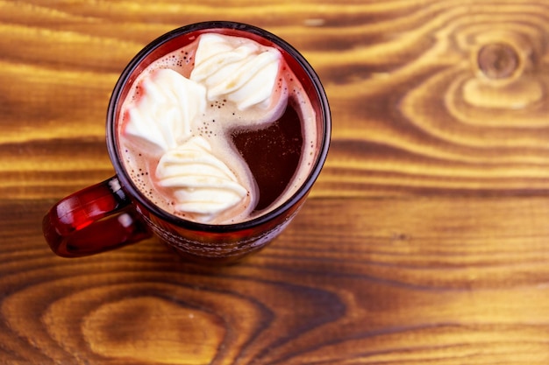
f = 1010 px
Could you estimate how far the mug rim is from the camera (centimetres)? 36.0 cm
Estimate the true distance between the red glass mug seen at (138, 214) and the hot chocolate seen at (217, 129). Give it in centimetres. 4.5 cm
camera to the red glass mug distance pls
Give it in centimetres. 39.4 cm
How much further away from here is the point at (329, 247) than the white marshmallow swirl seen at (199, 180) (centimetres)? 7.9 cm
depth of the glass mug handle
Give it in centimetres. 37.5 cm
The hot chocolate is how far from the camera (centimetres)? 39.0 cm
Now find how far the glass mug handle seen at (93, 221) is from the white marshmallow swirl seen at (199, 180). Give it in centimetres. 4.3 cm
